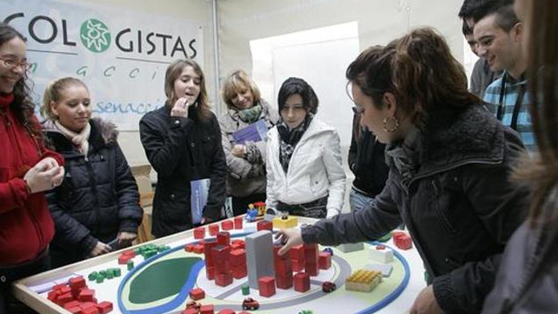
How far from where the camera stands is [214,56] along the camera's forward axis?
395 centimetres

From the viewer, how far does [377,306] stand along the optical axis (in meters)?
1.11

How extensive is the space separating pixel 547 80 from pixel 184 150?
6.22ft

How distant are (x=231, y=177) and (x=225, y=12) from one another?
1.99m

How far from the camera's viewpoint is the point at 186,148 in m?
2.13

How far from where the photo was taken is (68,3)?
119 inches

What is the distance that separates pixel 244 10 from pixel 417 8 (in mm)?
1619

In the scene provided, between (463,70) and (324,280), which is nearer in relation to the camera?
(463,70)

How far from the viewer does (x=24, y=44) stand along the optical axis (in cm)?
151

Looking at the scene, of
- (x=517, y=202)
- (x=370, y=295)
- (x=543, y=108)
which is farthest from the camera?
(x=370, y=295)

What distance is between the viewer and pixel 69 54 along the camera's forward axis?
3035 millimetres

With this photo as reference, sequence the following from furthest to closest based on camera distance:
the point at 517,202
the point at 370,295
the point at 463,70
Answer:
the point at 370,295
the point at 463,70
the point at 517,202

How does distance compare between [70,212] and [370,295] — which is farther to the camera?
[70,212]

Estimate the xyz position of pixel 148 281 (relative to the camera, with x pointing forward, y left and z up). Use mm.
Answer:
(1411, 420, -404)

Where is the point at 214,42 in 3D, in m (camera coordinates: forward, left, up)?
(3.93, 0.59, 1.06)

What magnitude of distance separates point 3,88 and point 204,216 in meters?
1.04

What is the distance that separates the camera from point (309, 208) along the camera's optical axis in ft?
7.23

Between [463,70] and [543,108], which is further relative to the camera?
[463,70]

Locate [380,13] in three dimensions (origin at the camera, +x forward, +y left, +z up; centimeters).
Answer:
(289, -72, 101)

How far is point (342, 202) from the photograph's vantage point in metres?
2.15

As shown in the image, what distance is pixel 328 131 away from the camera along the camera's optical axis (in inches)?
87.4

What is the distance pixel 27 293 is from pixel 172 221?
0.82 m

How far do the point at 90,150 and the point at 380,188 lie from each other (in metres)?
1.41
